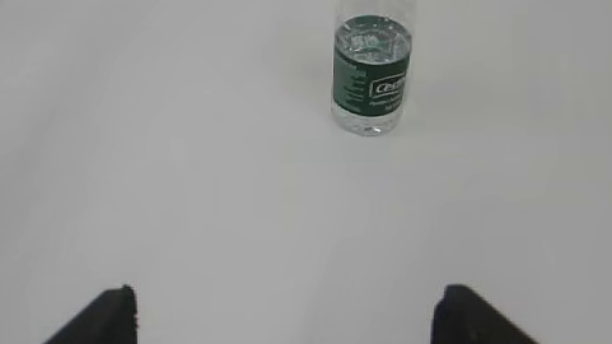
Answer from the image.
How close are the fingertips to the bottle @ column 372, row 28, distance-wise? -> 14 inches
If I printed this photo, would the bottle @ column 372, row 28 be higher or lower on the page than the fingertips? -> higher
